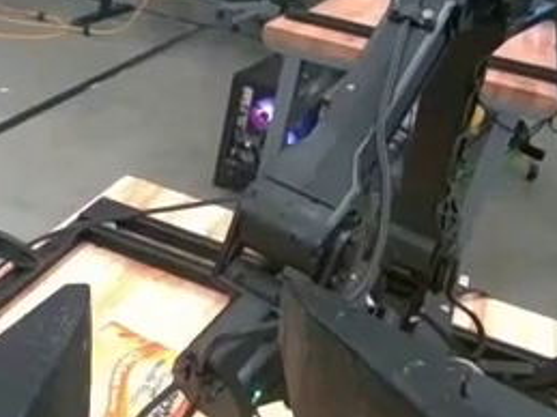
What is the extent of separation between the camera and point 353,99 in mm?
475

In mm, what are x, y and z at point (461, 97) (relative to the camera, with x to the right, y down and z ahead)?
(144, -90, 604)

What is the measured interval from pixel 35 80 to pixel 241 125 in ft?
5.111

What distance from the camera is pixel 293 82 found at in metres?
2.162

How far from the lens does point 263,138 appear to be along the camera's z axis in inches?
107.00

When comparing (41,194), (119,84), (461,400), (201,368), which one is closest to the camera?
(461,400)

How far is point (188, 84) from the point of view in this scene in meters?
4.032

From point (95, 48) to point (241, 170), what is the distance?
2051 millimetres

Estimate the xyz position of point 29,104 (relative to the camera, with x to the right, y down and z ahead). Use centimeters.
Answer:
(-126.2, -53.1, 336.9)

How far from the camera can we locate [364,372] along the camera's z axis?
0.266 feet

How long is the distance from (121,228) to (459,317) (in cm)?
41.2

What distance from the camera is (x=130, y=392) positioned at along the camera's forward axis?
596 millimetres

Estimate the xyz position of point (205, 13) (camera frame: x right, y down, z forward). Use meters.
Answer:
(-0.558, -1.469, 5.230)

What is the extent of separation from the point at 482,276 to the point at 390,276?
207.6 cm

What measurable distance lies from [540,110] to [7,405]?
77.85 inches

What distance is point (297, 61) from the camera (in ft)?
6.903

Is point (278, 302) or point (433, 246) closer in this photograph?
point (278, 302)

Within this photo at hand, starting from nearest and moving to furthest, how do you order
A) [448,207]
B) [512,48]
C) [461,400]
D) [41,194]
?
1. [461,400]
2. [448,207]
3. [512,48]
4. [41,194]

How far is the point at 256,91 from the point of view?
2.674 meters

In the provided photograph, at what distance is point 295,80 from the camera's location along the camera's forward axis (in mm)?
2158

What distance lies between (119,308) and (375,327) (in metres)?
0.684

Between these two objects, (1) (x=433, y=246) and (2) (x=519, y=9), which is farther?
(1) (x=433, y=246)

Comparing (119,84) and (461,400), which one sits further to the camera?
(119,84)
